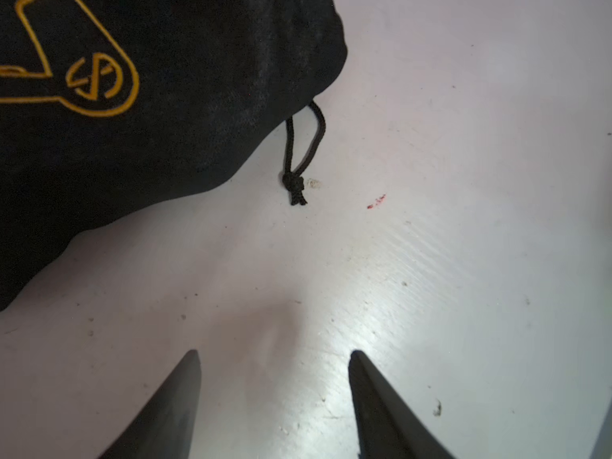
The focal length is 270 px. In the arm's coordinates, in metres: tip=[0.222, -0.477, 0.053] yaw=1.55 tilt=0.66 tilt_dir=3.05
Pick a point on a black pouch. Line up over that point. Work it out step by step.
Black pouch: at (82, 101)
Spot straight below the gripper: (269, 339)
Offset right in the picture: about -0.066 m
Offset up in the picture: about 0.085 m
Picture right, in the arm's axes = (cos(yaw), sin(yaw)) = (cos(1.55), sin(1.55)) = (0.021, 1.000)
Picture up, in the arm's axes = (-sin(yaw), cos(yaw)) = (-1.000, 0.021)
Move = offset right * picture right + offset up * picture up = -0.066 * (0.021, 1.000) + 0.085 * (-1.000, 0.021) = (-0.086, -0.064) m
Goal = tip + move = (0.222, -0.477) + (-0.086, -0.064) = (0.136, -0.541) m
Distance to move = sqrt((-0.086)^2 + (-0.064)^2) = 0.107 m
Lined up before the move (within 0.02 m)? 0.107 >= 0.02, so no
